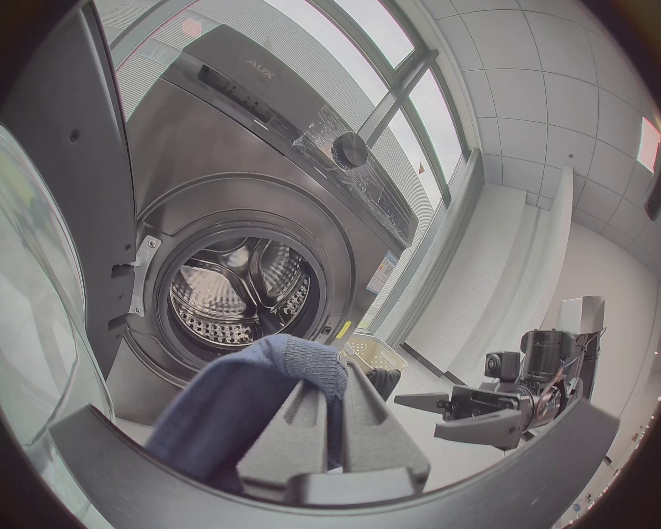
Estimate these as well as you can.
1. Give me the range from the camera to the spot at [456, 290]. (Unit: meters) Round it. Answer in a sentence.
Along the camera's viewing axis, the spot at [456, 290] is 2.01 metres out.
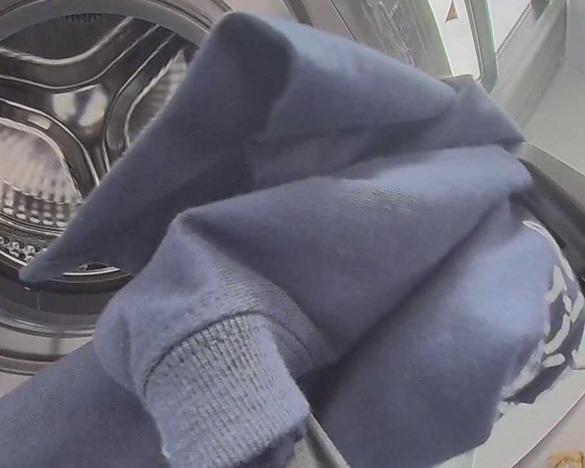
2. Give me the range from the camera to the spot at [240, 63]. (Unit: meters) Round it. Answer in a sentence.
Along the camera's viewing axis, the spot at [240, 63] is 0.07 metres out.
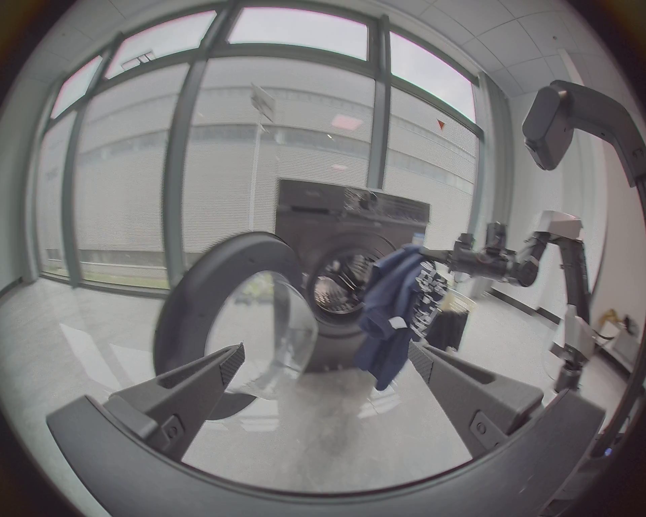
3. Give me the range from the camera to the spot at [186, 353]. (Unit: meters) Round it. Answer in a sentence.
Along the camera's viewing axis, the spot at [186, 353] is 0.19 metres out.
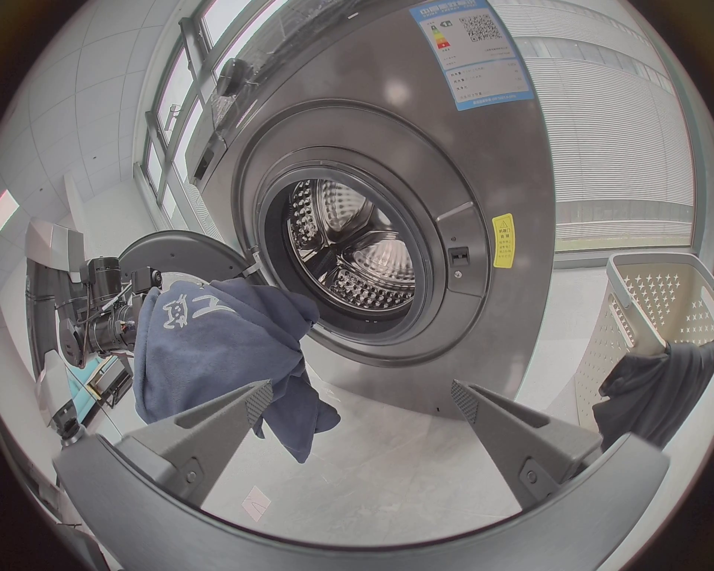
4. Give me the range from the camera to the spot at [513, 292]. (Unit: meters) Round it. Answer in a sentence.
Along the camera's viewing axis, the spot at [513, 292] is 0.17 metres out.
